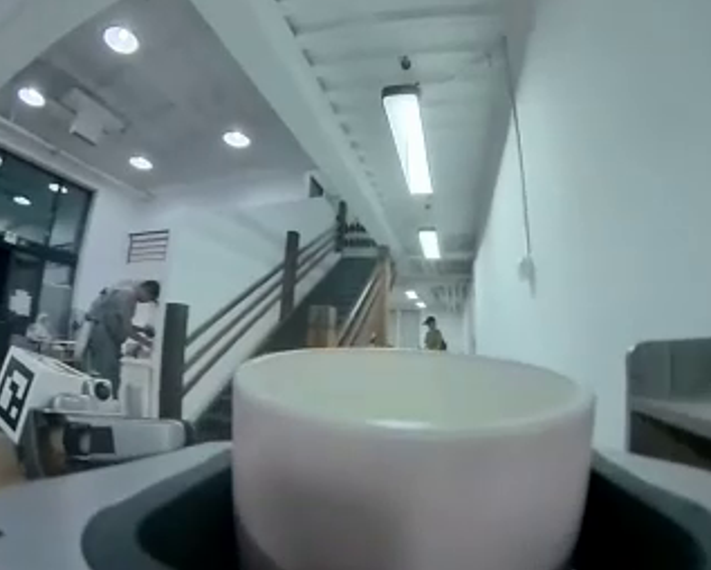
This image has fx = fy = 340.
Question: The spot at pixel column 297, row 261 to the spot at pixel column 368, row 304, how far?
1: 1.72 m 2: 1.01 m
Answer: 1: 1.72 m

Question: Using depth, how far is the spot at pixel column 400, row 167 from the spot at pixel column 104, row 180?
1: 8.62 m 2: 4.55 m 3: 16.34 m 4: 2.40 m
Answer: 1: 8.62 m

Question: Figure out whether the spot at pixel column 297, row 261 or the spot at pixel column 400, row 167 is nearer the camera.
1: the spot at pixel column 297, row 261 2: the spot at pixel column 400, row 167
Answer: 2: the spot at pixel column 400, row 167

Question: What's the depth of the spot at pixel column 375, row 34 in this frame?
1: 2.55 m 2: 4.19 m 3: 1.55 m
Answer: 3: 1.55 m

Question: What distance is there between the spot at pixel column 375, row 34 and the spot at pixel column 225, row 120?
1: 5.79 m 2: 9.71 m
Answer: 1: 5.79 m

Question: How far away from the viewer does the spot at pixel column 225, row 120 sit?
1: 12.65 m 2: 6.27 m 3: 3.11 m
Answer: 2: 6.27 m

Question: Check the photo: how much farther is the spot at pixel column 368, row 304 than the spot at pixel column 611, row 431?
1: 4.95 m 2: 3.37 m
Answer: 2: 3.37 m

